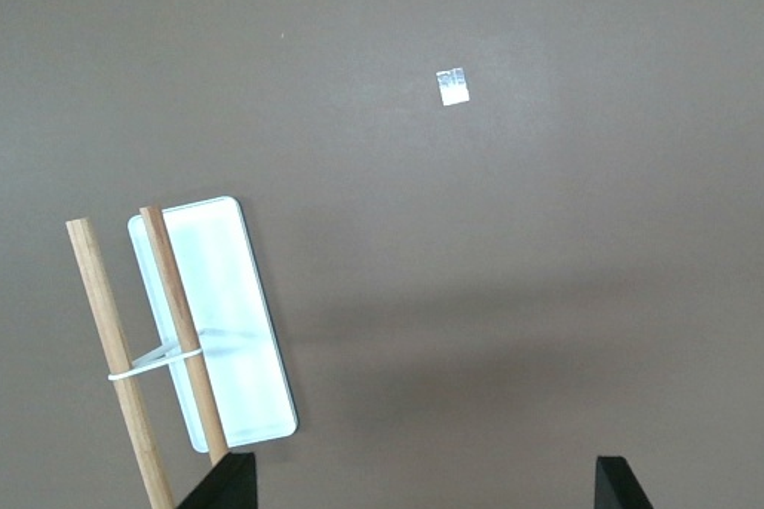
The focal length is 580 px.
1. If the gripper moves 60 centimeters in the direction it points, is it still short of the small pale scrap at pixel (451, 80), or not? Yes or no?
No.
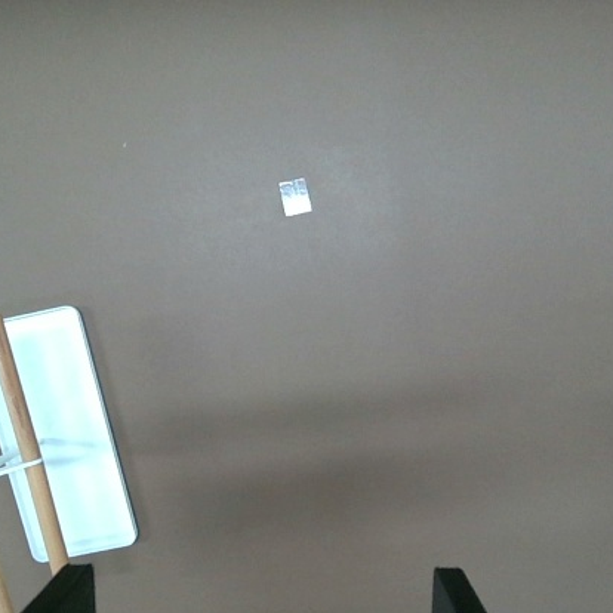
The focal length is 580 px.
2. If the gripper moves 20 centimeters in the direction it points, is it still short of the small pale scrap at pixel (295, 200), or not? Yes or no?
Yes.
